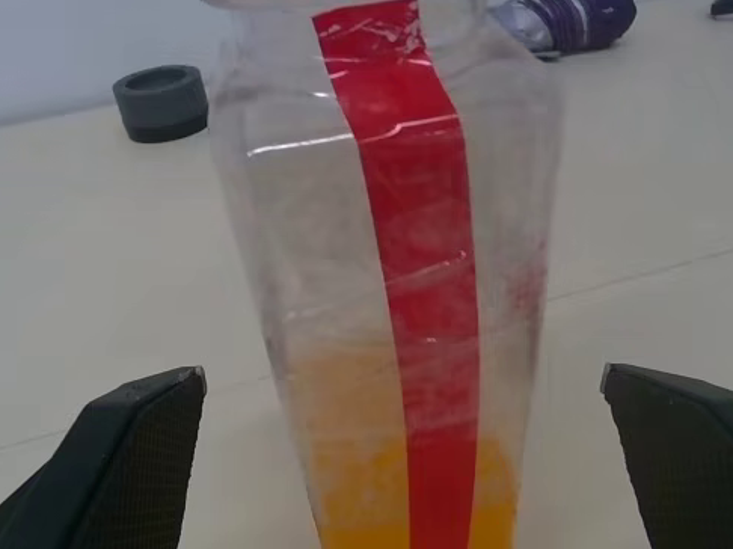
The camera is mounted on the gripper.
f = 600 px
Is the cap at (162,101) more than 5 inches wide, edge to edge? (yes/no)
No
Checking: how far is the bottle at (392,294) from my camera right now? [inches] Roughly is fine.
It's about 4 inches away.
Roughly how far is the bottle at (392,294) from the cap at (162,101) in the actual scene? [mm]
That's roughly 366 millimeters.
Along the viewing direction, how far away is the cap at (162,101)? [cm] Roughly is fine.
40 centimeters.
